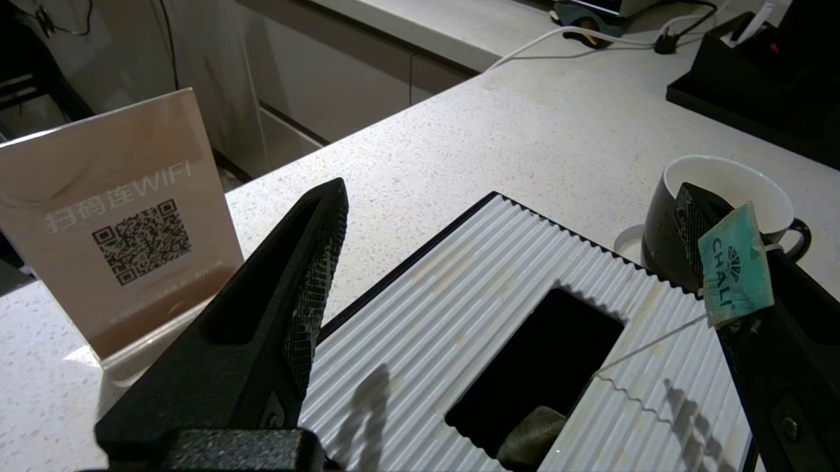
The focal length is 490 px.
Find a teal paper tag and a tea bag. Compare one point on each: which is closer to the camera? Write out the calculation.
Teal paper tag: at (736, 266), depth ~ 9.9 cm
Tea bag: at (532, 434), depth ~ 14.6 cm
Depths: 9.9 < 14.6
Closer to the camera: teal paper tag
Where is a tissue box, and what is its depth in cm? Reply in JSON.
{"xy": [442, 298], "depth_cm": 17.6}
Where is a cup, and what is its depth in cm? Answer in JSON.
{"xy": [665, 240], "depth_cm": 34.9}
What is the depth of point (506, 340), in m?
0.166
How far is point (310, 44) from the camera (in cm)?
105.4
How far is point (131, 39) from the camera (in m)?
1.351
